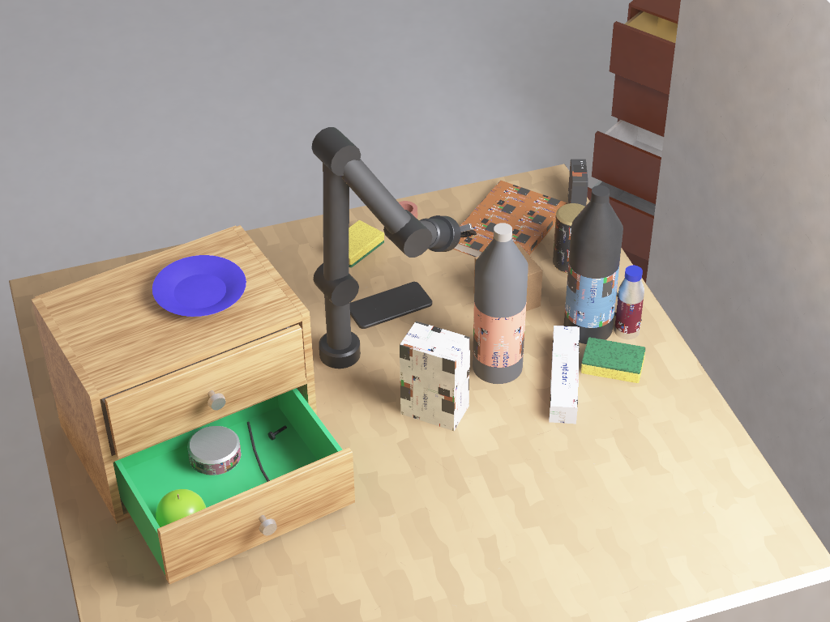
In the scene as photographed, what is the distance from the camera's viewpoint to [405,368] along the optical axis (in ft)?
8.33

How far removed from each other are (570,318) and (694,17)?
0.67 m

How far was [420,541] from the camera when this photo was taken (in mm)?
2411

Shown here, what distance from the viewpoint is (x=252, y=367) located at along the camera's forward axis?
7.789 ft

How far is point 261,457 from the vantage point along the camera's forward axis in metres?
2.52

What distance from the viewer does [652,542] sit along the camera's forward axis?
2.41 metres

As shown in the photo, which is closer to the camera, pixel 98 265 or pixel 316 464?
pixel 316 464

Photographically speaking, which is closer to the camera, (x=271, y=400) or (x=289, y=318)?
(x=289, y=318)

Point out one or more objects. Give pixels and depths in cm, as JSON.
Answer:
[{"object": "bottle", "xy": [630, 304], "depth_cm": 269.4}, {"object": "book", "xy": [513, 210], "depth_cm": 299.8}]

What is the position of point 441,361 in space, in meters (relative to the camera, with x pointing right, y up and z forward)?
(0.043, -0.082, 2.491)

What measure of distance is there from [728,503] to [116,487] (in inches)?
38.20

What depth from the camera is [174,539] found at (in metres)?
2.28

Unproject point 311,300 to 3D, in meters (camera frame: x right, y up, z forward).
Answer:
(-0.191, 0.019, 2.835)

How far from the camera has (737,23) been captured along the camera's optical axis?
2.78 metres

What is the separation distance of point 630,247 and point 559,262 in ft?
4.15

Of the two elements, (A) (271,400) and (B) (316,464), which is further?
(A) (271,400)

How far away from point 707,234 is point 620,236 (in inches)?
21.81

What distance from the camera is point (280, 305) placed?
239.5cm
